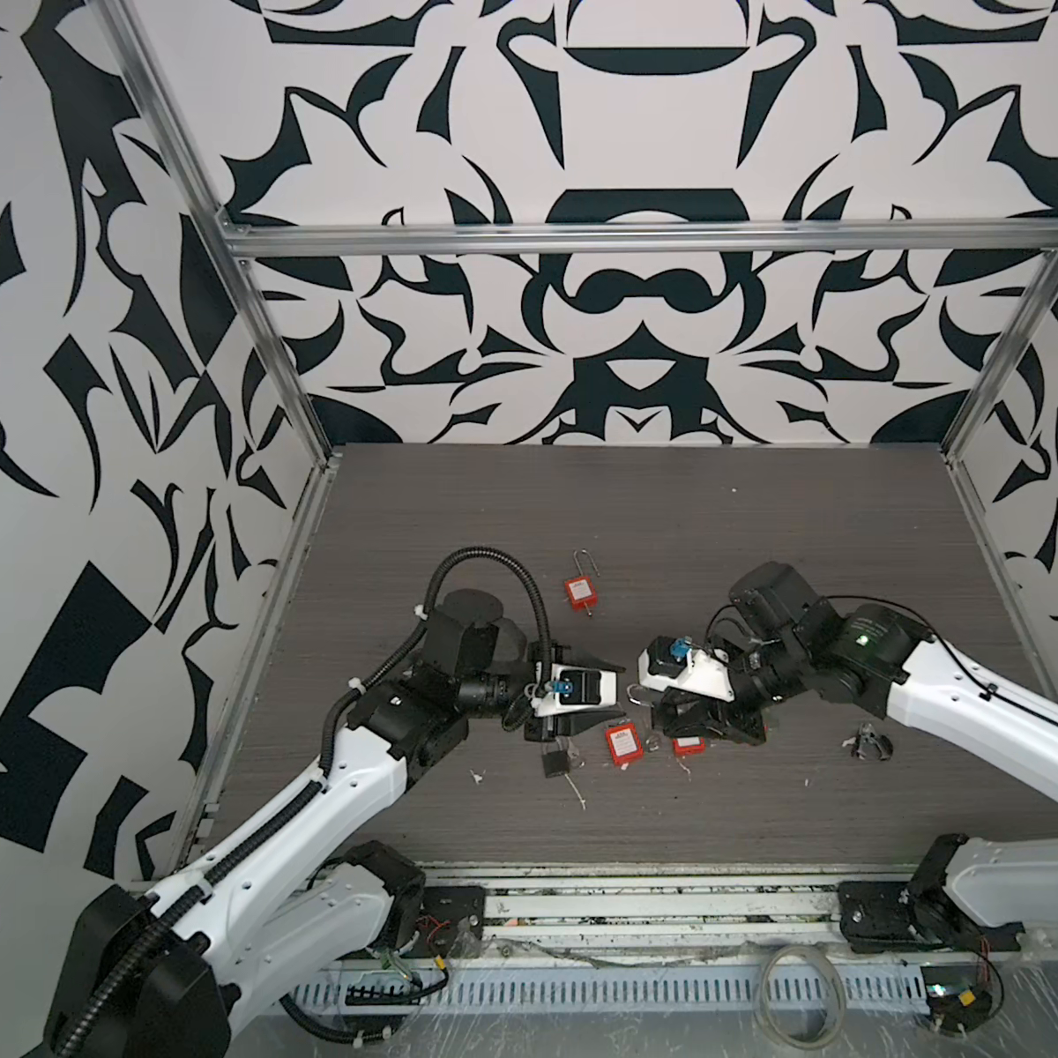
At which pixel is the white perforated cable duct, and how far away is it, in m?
(808, 986), 0.720 m
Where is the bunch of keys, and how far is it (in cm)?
(866, 737), 88.5 cm
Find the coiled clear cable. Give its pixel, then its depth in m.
(761, 988), 0.706 m
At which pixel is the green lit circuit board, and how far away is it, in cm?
(957, 995), 71.7 cm
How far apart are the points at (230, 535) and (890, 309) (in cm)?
108.7
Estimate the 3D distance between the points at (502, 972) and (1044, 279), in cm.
117.9
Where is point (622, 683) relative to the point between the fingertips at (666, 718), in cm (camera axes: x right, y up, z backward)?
-5.0, 6.4, 10.3
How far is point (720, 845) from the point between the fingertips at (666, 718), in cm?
21.1
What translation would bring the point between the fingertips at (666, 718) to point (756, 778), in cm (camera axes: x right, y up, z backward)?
12.8, -11.8, -13.4
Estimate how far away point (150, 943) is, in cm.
39.3
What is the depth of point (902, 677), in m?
0.518
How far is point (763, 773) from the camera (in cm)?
86.9
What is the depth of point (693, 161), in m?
0.899
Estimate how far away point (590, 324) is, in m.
1.097
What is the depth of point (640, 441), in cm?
128.2
